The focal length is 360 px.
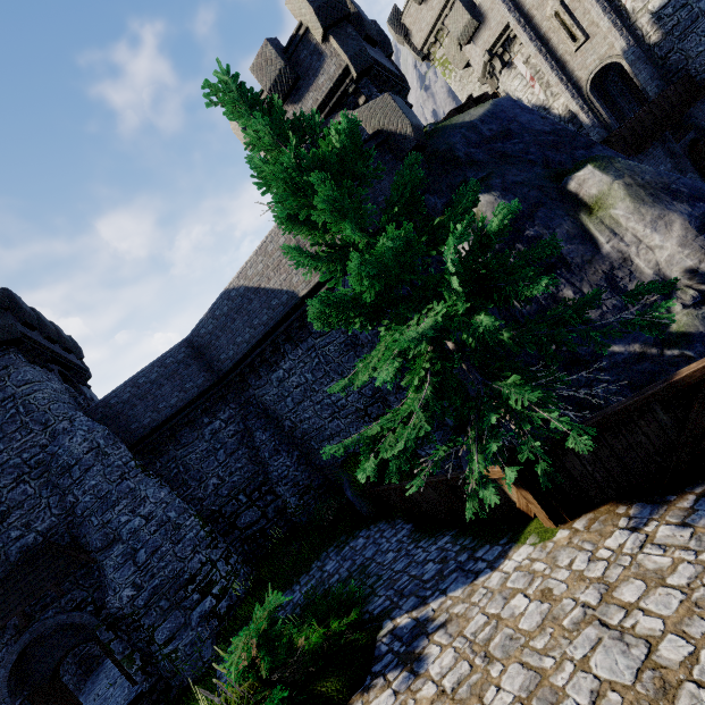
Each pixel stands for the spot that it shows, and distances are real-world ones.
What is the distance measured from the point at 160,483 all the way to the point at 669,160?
80.9 ft

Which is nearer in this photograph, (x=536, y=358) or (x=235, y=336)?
(x=536, y=358)

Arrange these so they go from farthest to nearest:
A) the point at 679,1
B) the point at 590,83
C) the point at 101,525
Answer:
the point at 590,83 → the point at 679,1 → the point at 101,525

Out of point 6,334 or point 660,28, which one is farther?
point 660,28

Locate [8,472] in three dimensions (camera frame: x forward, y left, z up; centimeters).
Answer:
(1371, 1304, -456)

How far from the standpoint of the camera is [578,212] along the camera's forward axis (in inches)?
389

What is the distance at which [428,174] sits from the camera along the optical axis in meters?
12.2

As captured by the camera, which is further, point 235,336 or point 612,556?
point 235,336

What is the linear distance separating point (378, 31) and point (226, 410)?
65.3 feet

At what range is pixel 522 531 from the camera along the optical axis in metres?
6.19

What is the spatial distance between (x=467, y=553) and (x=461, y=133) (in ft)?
41.6

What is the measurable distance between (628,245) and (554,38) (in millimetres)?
18246

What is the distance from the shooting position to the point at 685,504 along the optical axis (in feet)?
15.4

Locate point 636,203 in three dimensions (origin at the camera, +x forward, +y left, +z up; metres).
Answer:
(9.06, -7.05, 3.70)

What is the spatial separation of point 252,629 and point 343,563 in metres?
6.93

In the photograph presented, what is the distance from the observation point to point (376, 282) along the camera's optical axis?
586 centimetres

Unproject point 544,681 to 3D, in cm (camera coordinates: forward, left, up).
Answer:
(359, -187, -321)

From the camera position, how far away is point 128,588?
44.2 ft

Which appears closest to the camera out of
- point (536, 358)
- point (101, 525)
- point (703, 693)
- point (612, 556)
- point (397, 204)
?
point (703, 693)

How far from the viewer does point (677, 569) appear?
393 centimetres

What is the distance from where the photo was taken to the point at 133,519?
46.2 feet

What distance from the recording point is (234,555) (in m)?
16.0

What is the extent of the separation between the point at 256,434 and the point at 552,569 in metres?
14.9
